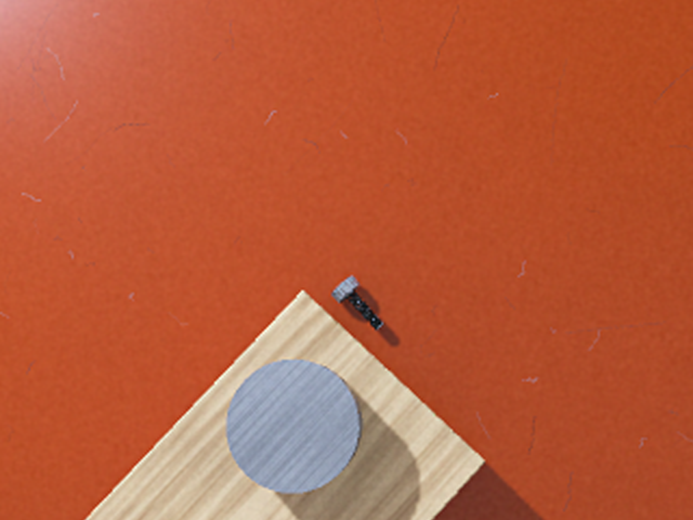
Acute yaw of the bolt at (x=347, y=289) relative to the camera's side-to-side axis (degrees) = 48°
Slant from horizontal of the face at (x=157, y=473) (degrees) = 0°
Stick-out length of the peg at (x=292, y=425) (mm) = 17 millimetres
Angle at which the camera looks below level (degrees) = 81°
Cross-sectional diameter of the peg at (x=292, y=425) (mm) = 37 millimetres
